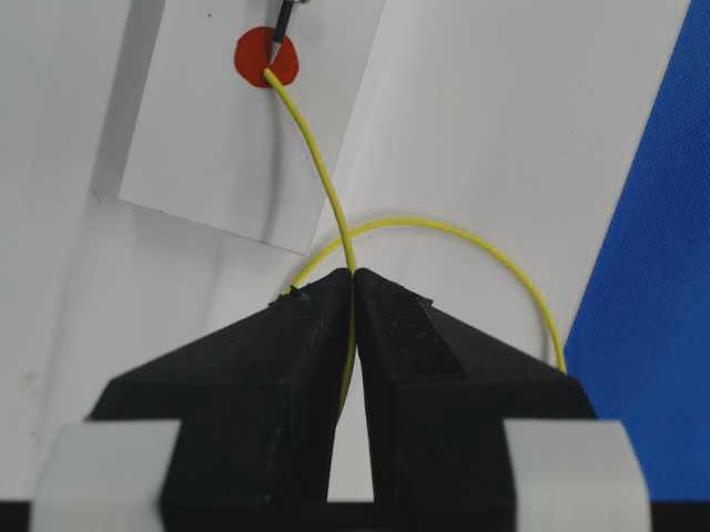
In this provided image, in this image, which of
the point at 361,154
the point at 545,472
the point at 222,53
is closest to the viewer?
the point at 545,472

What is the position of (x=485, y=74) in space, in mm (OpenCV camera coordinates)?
(44, -57, 215)

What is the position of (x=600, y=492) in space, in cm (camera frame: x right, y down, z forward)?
(2.3, 2.1, 6.4)

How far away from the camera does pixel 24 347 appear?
215mm

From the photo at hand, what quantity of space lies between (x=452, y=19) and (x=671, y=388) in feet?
0.488

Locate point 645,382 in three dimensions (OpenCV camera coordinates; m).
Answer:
(0.106, 0.043, 0.247)

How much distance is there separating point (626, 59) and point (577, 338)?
93mm

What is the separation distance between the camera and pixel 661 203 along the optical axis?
9.15 inches

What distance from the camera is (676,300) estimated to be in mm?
241

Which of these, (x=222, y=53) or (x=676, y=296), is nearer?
(x=222, y=53)

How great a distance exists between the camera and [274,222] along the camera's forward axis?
0.192 metres

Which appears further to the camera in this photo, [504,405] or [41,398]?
[41,398]

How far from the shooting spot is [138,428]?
7.0 cm

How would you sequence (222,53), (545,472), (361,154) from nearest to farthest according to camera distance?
(545,472) < (222,53) < (361,154)

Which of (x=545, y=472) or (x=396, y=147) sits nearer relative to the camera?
(x=545, y=472)

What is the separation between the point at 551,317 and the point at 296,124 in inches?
4.40

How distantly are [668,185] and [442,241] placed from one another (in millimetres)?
78

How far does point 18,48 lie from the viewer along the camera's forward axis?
0.644 ft

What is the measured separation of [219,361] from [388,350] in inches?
0.92

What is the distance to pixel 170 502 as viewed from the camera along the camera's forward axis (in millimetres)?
62

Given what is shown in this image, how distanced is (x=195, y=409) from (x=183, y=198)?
124 millimetres

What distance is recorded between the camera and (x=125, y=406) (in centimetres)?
7.3

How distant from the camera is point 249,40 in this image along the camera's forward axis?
0.180 m
